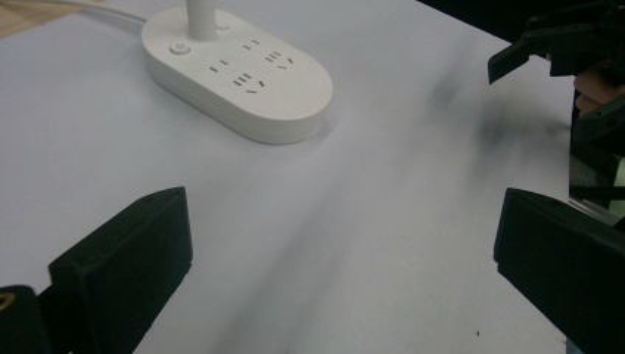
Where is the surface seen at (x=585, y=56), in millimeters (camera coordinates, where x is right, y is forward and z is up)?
(242, 281, 107)

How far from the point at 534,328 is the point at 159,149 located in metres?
0.303

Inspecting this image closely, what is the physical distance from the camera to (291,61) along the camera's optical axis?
0.950 ft

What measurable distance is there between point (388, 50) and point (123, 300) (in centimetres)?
39.4

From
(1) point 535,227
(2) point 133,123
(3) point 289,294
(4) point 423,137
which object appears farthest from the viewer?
(4) point 423,137

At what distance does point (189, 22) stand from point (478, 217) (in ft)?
0.967

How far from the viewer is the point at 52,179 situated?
0.702 feet

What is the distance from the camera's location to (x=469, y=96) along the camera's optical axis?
369 millimetres

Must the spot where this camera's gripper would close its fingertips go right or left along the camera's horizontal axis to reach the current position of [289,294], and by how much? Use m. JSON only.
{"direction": "left", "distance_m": 0.024}

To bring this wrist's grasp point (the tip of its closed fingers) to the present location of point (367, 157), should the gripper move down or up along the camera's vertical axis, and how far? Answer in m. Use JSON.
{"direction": "up", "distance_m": 0.025}

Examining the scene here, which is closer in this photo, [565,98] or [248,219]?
[248,219]

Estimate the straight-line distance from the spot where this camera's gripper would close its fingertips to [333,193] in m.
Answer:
0.141

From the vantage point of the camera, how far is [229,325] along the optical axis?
0.613 ft

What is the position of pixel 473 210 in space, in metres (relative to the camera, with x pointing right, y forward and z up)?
(0.139, 0.275, -0.028)

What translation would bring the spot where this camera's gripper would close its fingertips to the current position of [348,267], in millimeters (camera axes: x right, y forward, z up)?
(15, 109, -55)

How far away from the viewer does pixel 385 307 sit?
0.212m

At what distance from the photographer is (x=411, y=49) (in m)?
0.401

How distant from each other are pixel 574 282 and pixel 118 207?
0.235 m

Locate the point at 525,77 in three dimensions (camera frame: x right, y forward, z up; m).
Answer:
(0.281, 0.419, 0.132)

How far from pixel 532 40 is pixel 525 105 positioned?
0.128 metres

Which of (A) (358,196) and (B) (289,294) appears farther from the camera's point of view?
(A) (358,196)

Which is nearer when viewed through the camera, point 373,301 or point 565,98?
point 373,301

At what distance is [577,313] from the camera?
0.222 ft

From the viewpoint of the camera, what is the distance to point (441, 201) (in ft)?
0.896

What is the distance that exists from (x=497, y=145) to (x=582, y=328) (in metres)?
0.303

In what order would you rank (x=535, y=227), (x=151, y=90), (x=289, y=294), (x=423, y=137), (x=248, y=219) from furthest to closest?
(x=423, y=137), (x=151, y=90), (x=248, y=219), (x=289, y=294), (x=535, y=227)

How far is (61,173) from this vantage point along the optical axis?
21.7 cm
